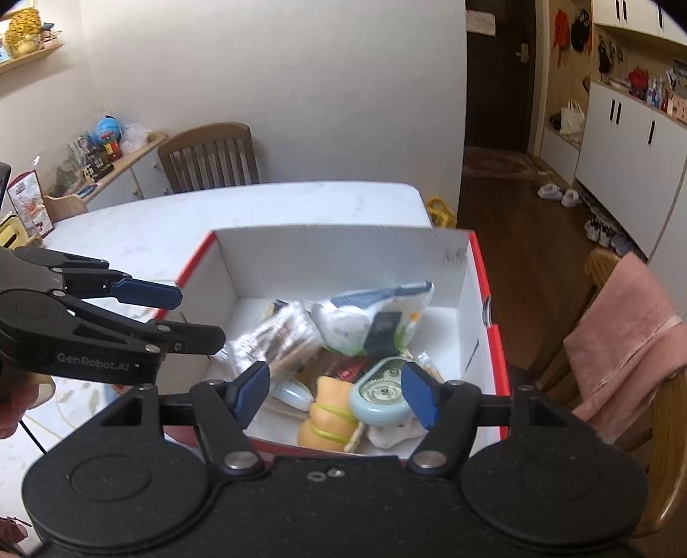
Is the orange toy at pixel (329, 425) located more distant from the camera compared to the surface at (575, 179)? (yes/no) No.
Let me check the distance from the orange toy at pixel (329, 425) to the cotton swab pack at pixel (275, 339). 3.2 inches.
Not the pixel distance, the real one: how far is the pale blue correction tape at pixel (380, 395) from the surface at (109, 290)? 7.9 inches.
